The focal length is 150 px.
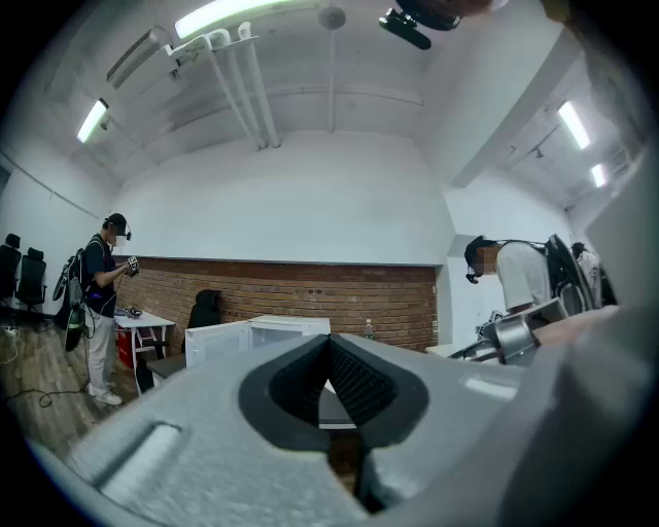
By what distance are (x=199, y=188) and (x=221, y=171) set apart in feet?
1.090

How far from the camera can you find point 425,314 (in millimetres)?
1235

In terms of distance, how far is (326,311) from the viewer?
123.9cm

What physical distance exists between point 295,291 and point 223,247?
746 mm

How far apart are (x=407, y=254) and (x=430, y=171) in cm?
109.0

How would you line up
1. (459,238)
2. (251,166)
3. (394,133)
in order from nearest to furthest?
(459,238) → (251,166) → (394,133)

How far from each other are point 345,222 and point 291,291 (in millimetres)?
735

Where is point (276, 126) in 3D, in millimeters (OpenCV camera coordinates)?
(-662, -1680, 1500)

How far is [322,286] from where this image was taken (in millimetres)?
1288

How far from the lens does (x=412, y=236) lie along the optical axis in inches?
49.64

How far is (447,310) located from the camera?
1112mm

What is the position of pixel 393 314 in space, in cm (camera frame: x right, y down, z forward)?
(54.3, 45.1, 123.6)

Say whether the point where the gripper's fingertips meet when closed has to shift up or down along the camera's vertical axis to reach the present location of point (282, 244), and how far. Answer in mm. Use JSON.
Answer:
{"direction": "up", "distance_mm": 195}

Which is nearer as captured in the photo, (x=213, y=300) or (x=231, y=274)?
(x=213, y=300)

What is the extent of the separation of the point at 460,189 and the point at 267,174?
6.310ft

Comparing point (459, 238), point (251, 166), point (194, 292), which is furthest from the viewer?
point (251, 166)

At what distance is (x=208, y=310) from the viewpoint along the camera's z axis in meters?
1.091

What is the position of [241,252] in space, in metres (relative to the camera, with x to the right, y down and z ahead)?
(-0.748, -0.077, 1.207)

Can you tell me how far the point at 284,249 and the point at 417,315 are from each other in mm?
1277

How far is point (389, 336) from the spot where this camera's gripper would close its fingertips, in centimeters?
132.0

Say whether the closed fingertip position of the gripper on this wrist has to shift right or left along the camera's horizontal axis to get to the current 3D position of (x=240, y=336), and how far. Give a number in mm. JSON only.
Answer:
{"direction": "left", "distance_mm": 450}

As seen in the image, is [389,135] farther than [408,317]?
Yes

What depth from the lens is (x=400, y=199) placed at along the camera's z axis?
134.8 cm

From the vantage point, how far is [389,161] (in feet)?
4.825

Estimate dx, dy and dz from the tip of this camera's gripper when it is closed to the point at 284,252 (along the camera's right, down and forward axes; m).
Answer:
(-0.372, -0.127, 1.104)

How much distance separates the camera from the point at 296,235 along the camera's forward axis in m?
1.248
